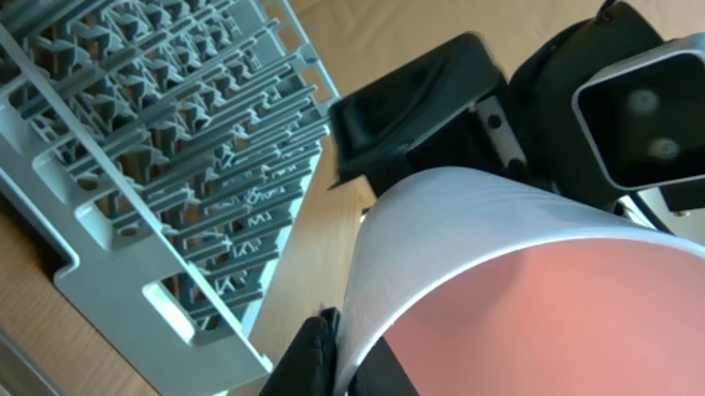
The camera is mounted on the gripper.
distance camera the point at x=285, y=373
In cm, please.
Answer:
7.0 centimetres.
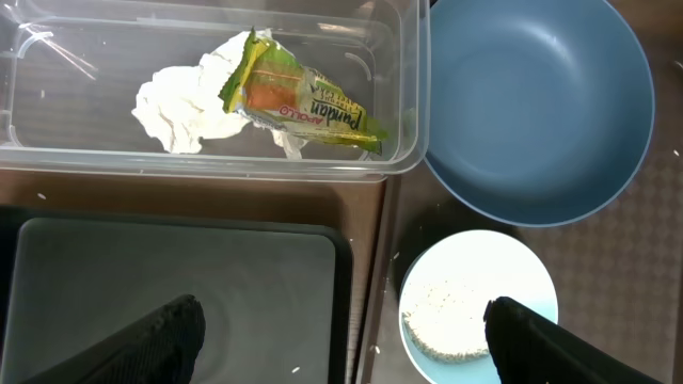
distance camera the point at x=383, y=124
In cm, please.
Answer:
28.2 centimetres.
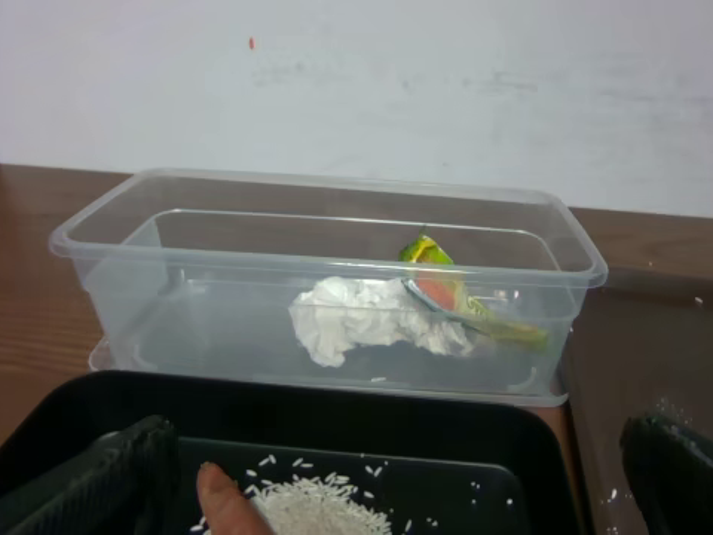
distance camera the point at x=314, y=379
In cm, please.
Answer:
32.8 centimetres.
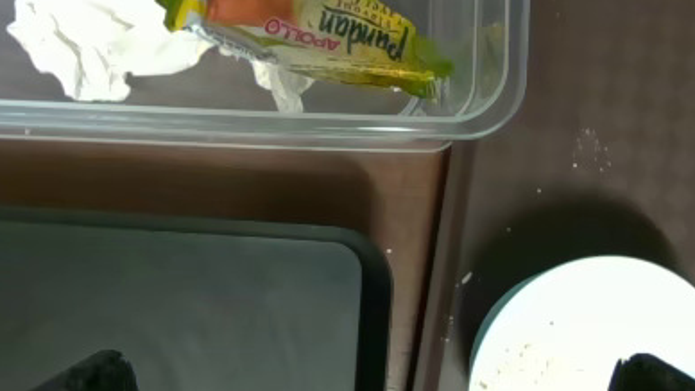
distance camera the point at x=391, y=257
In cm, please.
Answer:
28.6 centimetres.
